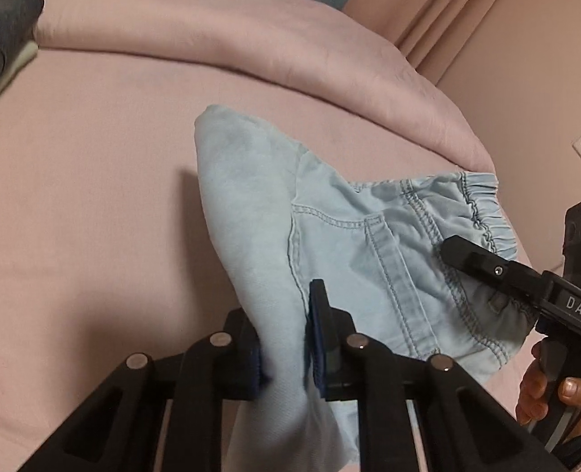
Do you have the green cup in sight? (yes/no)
no
Point to a pink bed, then give the depth in millimeters. It may not be in the frame, in which case answer n/a.
(91,203), 161 mm
